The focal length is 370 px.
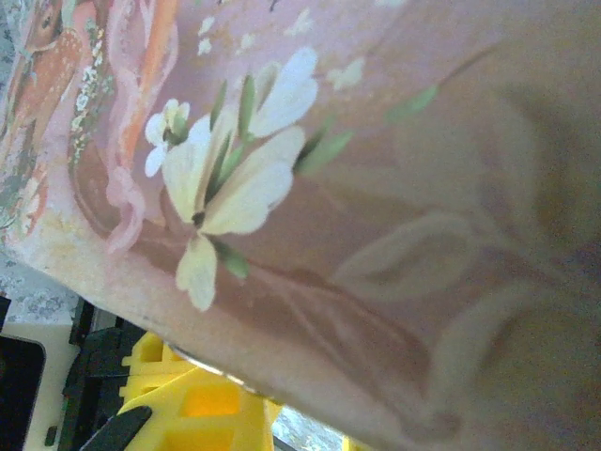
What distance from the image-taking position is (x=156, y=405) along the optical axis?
6.5 centimetres

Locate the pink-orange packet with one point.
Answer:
(310, 178)

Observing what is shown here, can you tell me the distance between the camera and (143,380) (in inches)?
5.51
